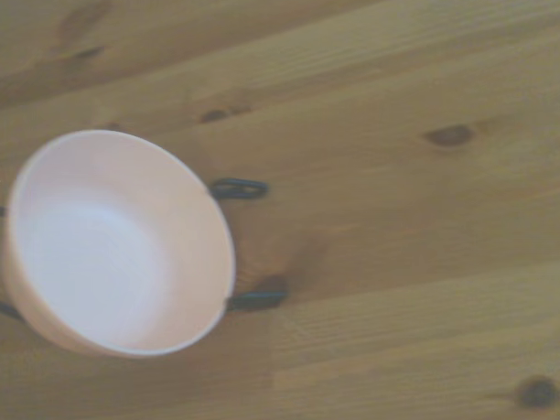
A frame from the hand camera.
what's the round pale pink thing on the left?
It's a bowl.
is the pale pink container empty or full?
It looks empty.
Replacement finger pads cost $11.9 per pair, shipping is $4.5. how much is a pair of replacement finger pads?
A pair costs $11.9.
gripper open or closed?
can't tell from this view
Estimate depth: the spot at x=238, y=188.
36.7 centimetres
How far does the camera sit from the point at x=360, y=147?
35.1 centimetres
